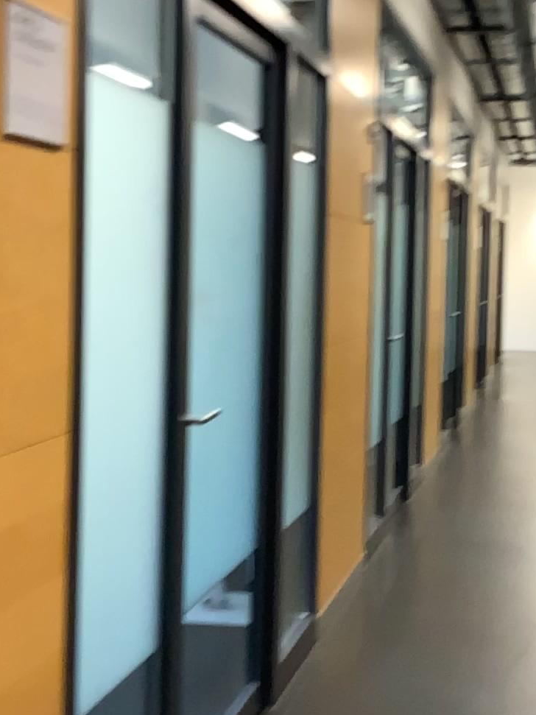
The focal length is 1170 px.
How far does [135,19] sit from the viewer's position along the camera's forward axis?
2447 millimetres

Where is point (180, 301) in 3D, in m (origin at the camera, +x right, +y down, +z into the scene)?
(-0.20, -0.13, 2.72)

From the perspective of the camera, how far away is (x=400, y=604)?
476 centimetres

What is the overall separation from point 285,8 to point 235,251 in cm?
111

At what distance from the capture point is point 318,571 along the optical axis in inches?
178

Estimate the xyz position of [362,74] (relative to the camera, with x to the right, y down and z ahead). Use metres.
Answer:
(0.40, -1.19, 4.87)

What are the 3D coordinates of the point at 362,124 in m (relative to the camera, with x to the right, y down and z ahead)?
(0.40, -0.98, 4.87)

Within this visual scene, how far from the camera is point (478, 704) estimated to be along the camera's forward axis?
3716 millimetres

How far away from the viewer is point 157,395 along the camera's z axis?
2.56 meters

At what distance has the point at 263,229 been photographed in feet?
11.6

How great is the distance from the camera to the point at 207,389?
3.22 meters

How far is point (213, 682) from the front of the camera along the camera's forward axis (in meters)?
3.96

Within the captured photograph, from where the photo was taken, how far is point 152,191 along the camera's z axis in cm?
250
